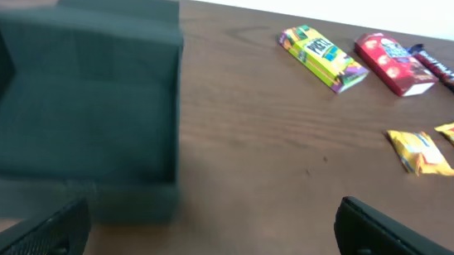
[INFO] longest side of the red snack box seen at (404, 74) (meters): 0.152
